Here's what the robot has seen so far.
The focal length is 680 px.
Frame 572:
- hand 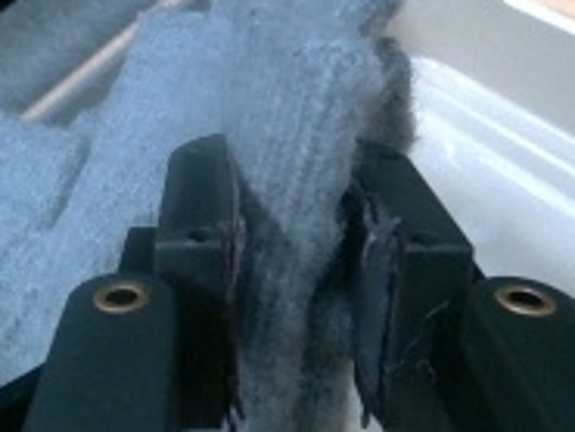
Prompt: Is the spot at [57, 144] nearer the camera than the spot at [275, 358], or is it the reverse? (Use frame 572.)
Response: That's the spot at [275, 358].

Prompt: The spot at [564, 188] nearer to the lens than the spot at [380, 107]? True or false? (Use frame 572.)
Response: False

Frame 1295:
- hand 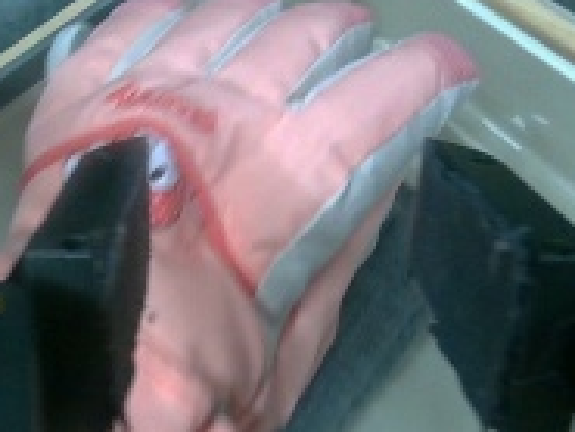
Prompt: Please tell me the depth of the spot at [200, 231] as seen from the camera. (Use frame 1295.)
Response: 15.7 centimeters from the camera.

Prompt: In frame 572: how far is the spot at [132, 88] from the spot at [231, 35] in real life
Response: I'd say 2.7 centimeters.

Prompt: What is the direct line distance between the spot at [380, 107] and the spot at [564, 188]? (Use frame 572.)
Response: Around 16.7 centimeters.

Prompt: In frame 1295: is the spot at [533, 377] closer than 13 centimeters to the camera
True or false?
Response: True

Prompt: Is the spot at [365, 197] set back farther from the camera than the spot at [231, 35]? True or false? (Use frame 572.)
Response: False

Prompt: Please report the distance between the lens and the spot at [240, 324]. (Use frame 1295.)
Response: About 15.1 centimeters from the camera.

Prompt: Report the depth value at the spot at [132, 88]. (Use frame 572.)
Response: Looks like 14.9 centimeters.

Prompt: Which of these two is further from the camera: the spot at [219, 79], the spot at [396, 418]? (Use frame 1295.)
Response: That would be the spot at [396, 418].

